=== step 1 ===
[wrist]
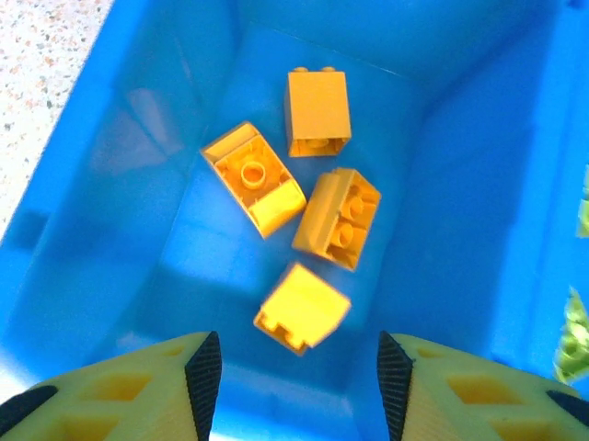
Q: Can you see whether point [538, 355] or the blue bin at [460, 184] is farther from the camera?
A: the blue bin at [460, 184]
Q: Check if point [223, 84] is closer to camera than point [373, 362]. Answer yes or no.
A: no
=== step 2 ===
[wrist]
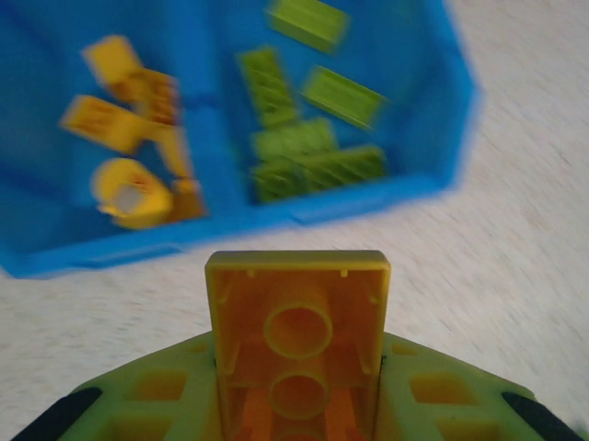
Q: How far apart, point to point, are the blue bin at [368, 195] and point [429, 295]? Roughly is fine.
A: 10 cm
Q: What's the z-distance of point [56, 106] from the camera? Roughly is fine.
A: 30 cm
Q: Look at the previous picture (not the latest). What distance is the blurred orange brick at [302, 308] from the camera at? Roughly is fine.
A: 17 cm
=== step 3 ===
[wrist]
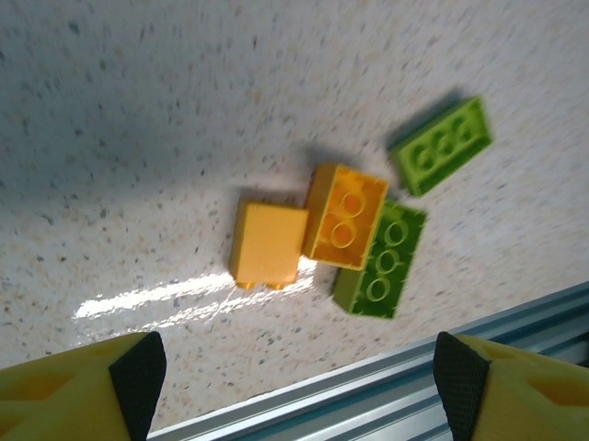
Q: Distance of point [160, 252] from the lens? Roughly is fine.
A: 17 cm
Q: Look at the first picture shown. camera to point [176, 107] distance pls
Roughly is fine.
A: 16 cm
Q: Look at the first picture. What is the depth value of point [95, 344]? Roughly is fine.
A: 15 cm
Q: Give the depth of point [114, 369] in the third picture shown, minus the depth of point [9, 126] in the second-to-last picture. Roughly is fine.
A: -18 cm
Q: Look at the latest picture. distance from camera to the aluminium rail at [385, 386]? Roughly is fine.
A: 25 cm
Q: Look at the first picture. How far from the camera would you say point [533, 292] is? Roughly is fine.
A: 11 cm
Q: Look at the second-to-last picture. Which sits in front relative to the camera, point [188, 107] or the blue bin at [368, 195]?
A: point [188, 107]
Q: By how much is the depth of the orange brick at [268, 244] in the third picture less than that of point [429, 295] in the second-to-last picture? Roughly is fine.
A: 11 cm
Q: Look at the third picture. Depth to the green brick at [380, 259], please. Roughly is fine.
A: 19 cm
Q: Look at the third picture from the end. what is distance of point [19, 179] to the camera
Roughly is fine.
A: 21 cm
